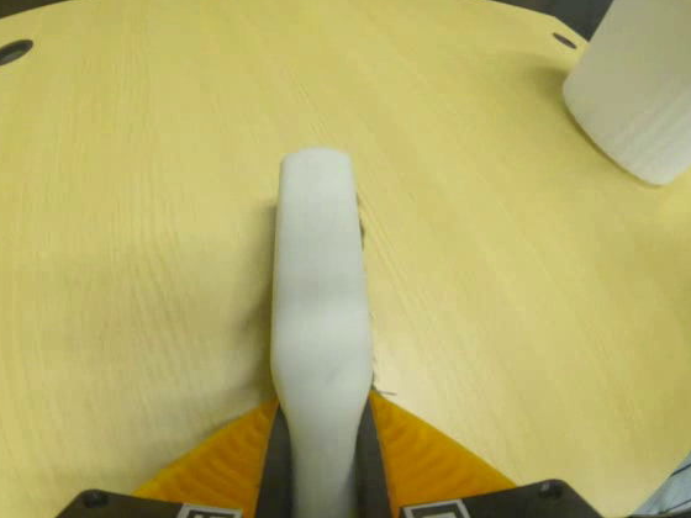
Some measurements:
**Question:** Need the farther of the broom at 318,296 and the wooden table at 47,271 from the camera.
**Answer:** The wooden table

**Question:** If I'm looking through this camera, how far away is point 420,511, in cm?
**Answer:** 7.4 cm

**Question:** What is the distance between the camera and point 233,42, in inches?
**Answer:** 11.8 in

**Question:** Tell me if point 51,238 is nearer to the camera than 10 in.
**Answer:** Yes

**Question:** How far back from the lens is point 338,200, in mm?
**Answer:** 157 mm

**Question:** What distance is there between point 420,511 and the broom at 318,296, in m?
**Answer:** 0.086 m

